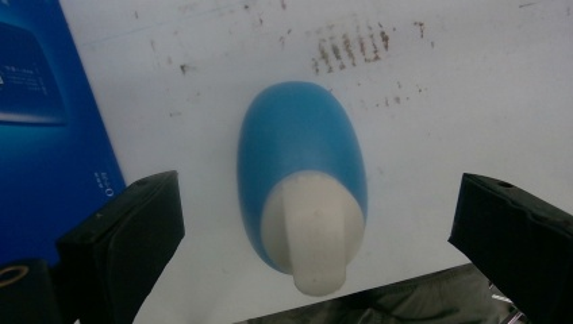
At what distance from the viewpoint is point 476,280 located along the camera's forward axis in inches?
16.07

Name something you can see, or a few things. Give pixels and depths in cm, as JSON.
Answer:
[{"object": "upright blue plastic bottle", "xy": [302, 177], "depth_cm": 9.4}]

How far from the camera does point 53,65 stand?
0.707 ft

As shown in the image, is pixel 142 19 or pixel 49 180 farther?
pixel 142 19

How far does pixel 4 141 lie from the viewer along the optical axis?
0.534ft

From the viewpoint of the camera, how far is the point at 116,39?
251mm

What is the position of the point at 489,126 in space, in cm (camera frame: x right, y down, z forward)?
(19.4, -3.5, 27.9)

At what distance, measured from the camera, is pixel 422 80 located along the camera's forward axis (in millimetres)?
268

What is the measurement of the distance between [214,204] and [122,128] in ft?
0.35

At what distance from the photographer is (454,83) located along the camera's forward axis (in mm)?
270

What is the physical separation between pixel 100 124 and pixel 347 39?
230 millimetres

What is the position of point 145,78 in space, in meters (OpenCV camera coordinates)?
(-0.125, -0.074, 0.258)

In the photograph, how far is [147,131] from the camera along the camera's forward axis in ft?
0.87

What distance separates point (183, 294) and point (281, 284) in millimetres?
101

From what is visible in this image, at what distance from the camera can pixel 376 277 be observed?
0.995 ft

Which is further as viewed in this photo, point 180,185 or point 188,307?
point 188,307

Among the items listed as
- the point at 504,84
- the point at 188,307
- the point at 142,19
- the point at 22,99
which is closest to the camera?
the point at 22,99

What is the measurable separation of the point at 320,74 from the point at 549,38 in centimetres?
21.2
